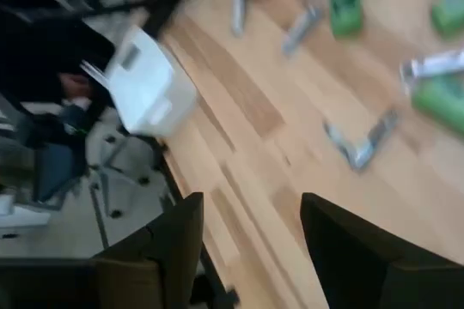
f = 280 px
[request] Sideways adjustment for the green tube @ (460, 107)?
A: 216 mm right
B: 216 mm left
[reply] A
[request] How far is the green tube @ (460, 107) beyond where the jaws currently end, along the gripper axis?
A: 172 mm
B: 598 mm
C: 93 mm
D: 321 mm
[reply] A
[request] wrist camera vertical offset from the gripper axis to the green tube @ (460, 107)
[reply] 6 mm up.
